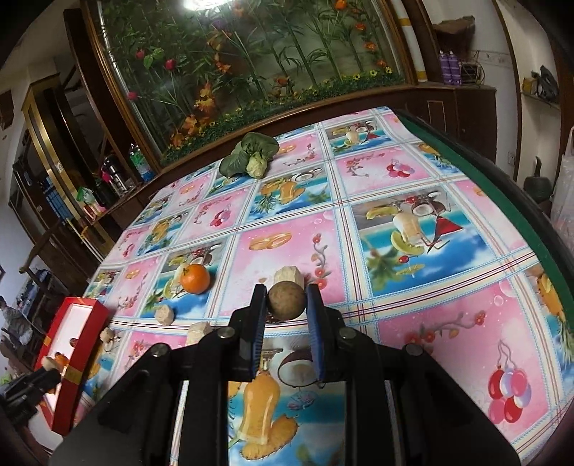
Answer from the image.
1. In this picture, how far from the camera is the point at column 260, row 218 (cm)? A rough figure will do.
31
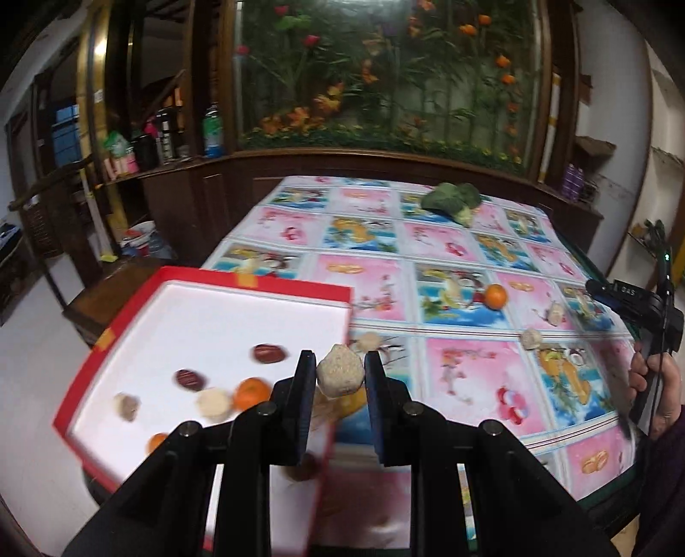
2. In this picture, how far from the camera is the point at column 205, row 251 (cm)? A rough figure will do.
149
